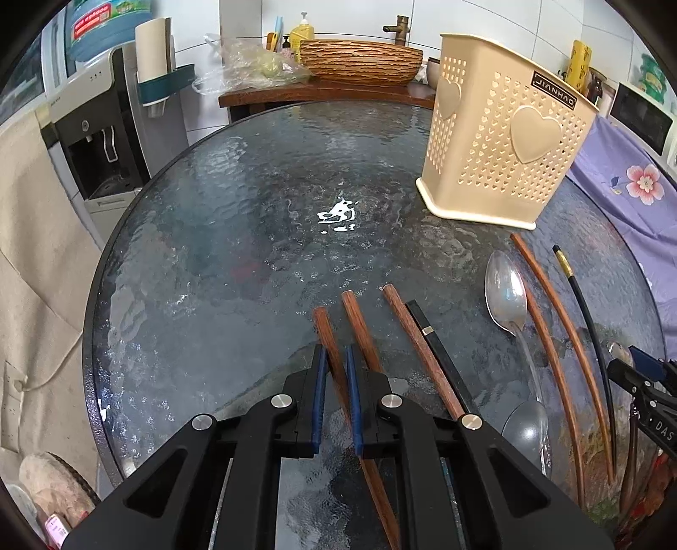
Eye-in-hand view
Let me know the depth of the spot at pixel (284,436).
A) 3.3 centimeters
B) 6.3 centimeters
B) 6.3 centimeters
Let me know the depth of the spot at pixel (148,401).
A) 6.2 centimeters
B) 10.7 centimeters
B) 10.7 centimeters
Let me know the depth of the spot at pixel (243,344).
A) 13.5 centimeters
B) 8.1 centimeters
A) 13.5 centimeters
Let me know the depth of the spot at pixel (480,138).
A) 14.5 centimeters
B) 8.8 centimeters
A) 14.5 centimeters
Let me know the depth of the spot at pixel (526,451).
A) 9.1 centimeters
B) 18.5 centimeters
A) 9.1 centimeters
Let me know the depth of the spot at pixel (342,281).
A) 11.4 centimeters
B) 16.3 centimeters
B) 16.3 centimeters
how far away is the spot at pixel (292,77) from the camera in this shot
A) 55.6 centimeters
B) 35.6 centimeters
A) 55.6 centimeters
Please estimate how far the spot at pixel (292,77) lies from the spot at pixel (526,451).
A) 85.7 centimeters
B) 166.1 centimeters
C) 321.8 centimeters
A) 85.7 centimeters
